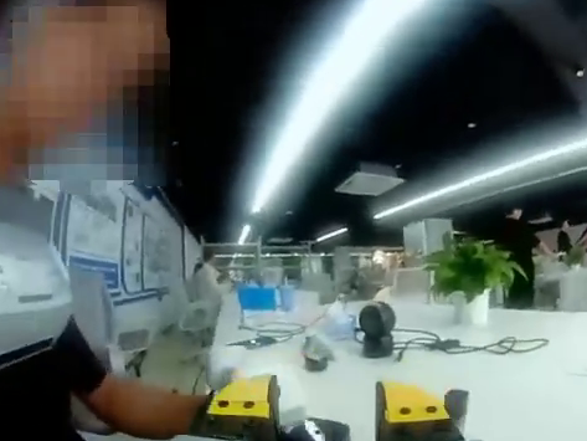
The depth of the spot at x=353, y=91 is 2383 millimetres.
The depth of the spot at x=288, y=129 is 3058 millimetres.
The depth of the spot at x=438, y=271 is 798 millimetres.
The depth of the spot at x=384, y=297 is 1625 millimetres.
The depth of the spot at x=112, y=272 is 2140 millimetres.
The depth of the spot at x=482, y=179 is 3578 millimetres.
